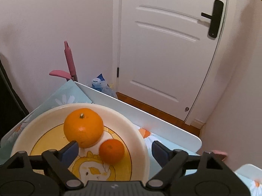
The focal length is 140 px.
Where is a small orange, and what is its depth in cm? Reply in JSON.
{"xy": [111, 150], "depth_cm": 18.0}
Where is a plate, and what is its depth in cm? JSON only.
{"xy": [138, 142], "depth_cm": 19.2}
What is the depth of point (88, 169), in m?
0.188
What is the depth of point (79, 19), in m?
0.712
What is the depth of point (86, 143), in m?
0.190
